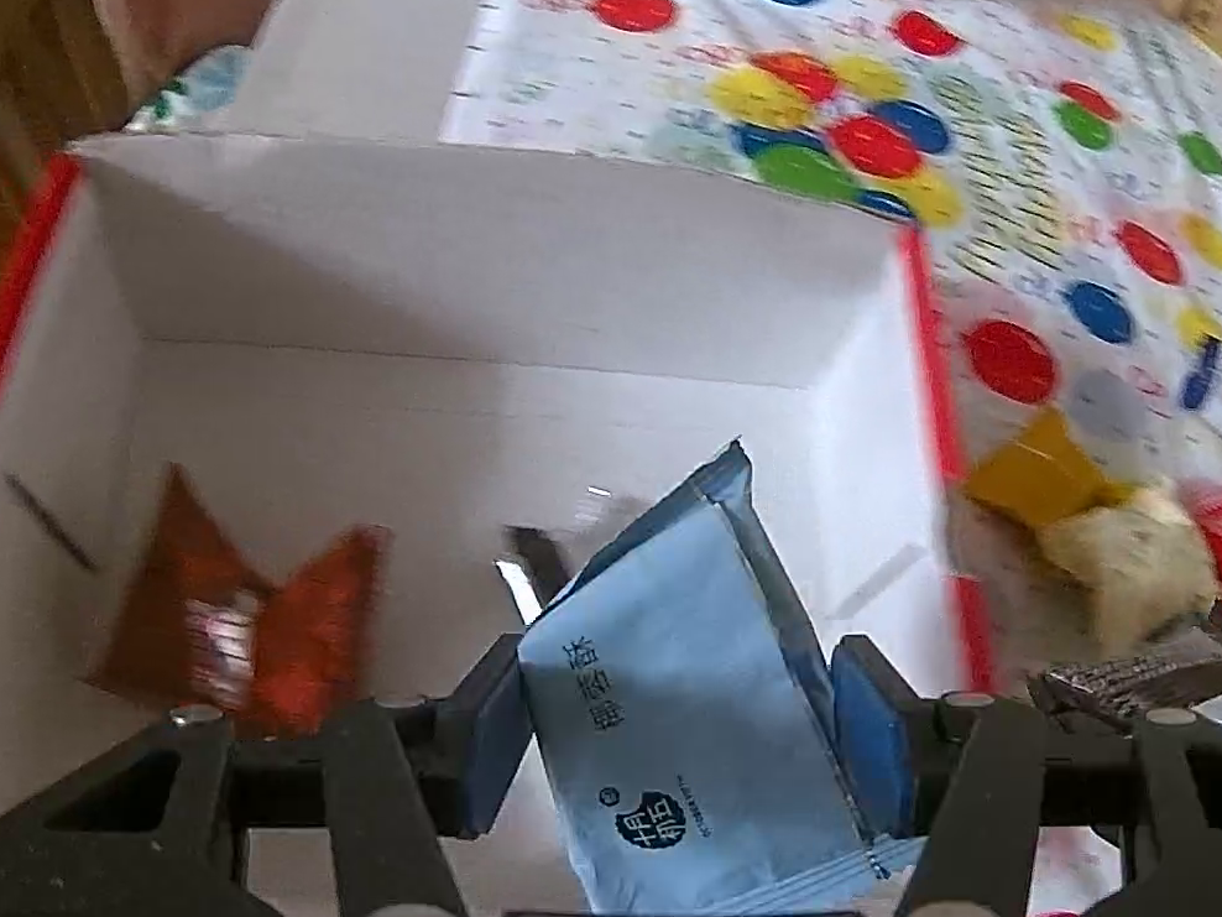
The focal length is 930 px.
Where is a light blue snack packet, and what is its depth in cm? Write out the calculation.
Location: (677, 684)
Endpoints: (548, 773), (822, 659)
Span in pixels = √((822 − 548)² + (773 − 659)²) = 297 px
Physical span ≈ 4.7 cm
Depth = focal length × physical span ÷ span in pixels = 930 × 4.7 ÷ 297 = 14.7 cm
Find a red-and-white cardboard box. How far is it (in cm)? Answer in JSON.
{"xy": [429, 344], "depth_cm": 33.9}
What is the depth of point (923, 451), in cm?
26.3
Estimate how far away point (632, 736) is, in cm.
14.0
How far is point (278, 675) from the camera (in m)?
0.236
